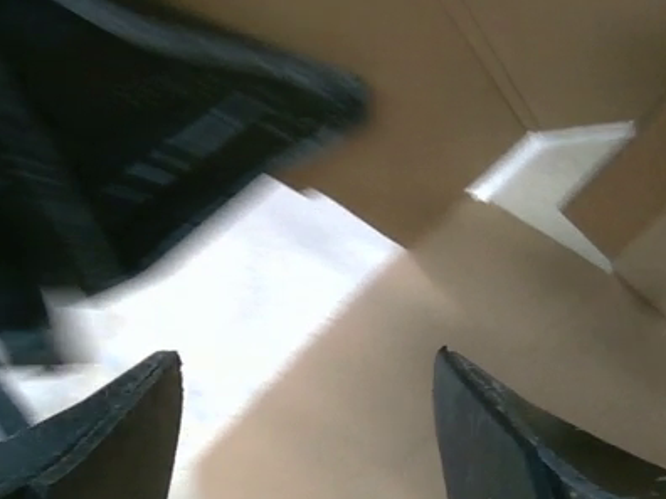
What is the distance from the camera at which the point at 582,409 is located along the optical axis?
19.8 cm

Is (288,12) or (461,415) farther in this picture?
(288,12)

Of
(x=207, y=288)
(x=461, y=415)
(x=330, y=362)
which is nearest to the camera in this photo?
(x=461, y=415)

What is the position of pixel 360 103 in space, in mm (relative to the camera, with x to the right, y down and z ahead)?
(7, -37, 171)

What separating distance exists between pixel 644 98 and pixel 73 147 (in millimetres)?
160

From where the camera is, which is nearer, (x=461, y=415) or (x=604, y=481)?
(x=604, y=481)

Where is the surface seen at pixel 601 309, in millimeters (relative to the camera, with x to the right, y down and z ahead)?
(82, 19, 204)

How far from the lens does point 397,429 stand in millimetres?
228

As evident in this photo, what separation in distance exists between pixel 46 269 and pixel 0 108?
0.037 meters

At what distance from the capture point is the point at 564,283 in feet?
0.697

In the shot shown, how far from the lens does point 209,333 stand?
28.9 cm

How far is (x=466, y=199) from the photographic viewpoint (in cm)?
23.9

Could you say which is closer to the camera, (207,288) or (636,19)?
(636,19)

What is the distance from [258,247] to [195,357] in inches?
2.20

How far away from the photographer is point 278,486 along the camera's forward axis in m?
0.246

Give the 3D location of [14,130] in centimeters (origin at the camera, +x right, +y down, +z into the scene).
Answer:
(-5.1, -1.9, 10.5)

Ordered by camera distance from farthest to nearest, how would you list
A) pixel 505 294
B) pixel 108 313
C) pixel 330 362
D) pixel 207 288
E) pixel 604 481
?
pixel 108 313
pixel 207 288
pixel 330 362
pixel 505 294
pixel 604 481

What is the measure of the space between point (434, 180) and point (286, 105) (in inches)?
3.23

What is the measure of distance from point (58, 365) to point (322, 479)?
0.134 metres

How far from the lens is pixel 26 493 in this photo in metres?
0.070

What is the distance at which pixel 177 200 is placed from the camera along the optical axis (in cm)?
14.9

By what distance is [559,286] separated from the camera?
21.3 centimetres

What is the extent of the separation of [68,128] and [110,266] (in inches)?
1.22
